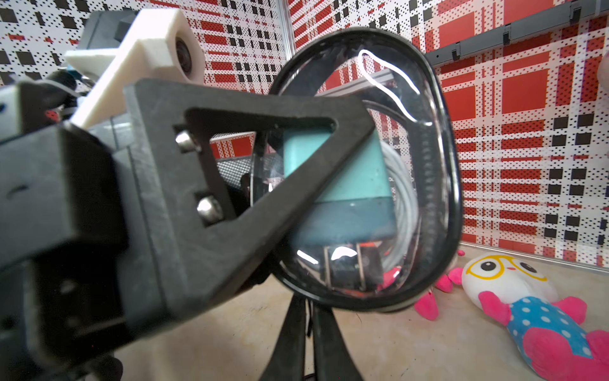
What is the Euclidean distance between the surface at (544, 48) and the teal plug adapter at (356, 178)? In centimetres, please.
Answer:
~60.2 cm
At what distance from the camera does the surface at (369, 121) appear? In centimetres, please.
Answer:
~8.2 cm
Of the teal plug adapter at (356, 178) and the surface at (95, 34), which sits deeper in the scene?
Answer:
The surface at (95, 34)
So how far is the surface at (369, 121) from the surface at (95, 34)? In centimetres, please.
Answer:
~14.7 cm
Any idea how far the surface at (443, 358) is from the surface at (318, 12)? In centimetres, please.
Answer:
~89.2 cm
